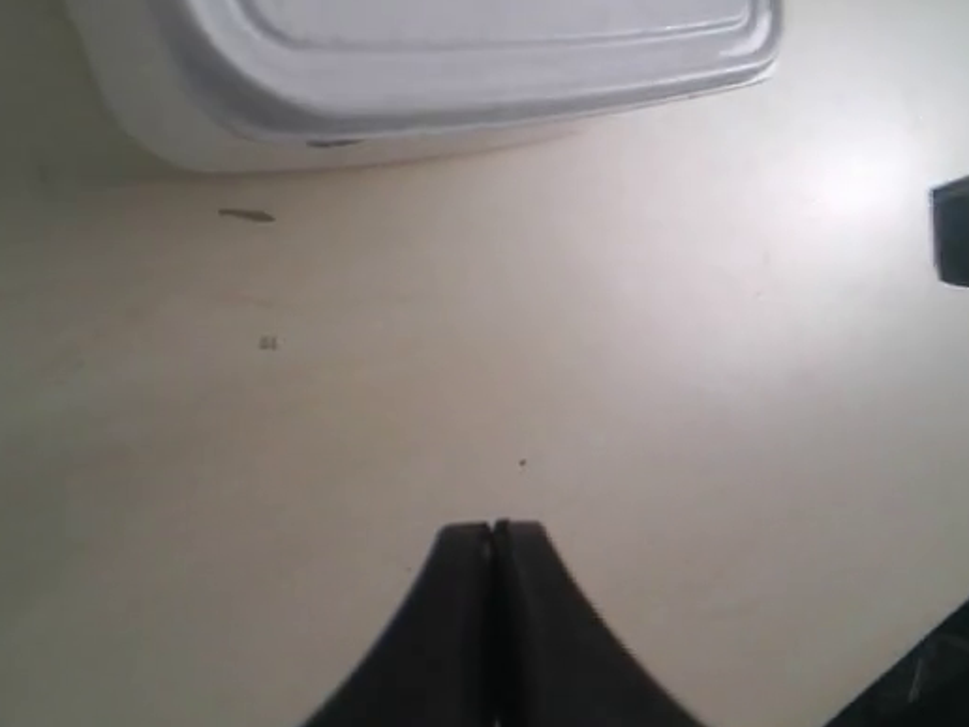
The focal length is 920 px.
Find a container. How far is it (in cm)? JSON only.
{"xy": [449, 30], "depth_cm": 19.4}
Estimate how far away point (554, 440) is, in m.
0.278
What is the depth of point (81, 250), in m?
0.205
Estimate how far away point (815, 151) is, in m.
0.379
